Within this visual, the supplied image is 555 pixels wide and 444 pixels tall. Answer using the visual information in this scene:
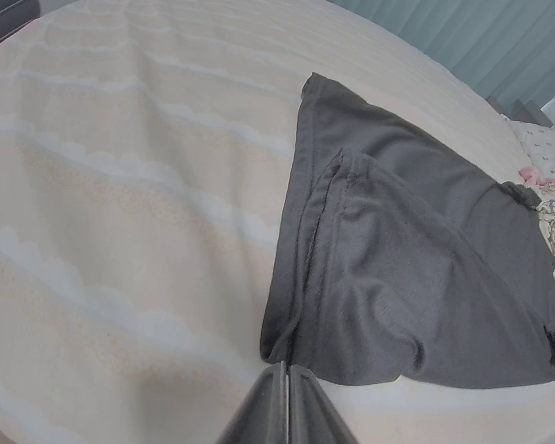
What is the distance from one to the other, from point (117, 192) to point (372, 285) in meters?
0.157

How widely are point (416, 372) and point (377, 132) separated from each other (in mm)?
224

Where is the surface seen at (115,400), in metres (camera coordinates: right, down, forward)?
(-0.070, 0.072, 0.066)

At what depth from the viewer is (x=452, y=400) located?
10.1 centimetres

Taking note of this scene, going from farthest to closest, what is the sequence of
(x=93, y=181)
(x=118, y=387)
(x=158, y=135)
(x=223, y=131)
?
(x=223, y=131) → (x=158, y=135) → (x=93, y=181) → (x=118, y=387)

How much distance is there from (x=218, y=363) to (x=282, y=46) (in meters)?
0.384

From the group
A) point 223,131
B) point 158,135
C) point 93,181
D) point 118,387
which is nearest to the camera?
point 118,387

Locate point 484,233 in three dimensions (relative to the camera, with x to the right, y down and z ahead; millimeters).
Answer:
(251, 6, 216)

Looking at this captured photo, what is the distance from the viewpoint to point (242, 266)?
118mm

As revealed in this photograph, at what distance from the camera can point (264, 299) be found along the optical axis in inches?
4.47

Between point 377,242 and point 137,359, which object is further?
point 377,242

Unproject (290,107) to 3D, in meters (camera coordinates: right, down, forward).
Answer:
(0.012, -0.111, 0.211)

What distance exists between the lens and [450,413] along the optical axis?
0.096 meters

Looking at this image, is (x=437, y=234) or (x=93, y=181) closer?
(x=93, y=181)

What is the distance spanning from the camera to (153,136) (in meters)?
0.143

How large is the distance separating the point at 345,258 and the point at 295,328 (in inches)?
2.07

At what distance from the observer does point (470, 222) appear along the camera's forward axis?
21.2 centimetres

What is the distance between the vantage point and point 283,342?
0.097m

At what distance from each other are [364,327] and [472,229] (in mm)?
204

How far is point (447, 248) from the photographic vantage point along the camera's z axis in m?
0.160

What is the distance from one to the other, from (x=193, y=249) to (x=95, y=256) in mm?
51

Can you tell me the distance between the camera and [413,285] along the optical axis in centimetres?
13.4

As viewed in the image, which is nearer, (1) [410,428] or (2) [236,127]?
(1) [410,428]
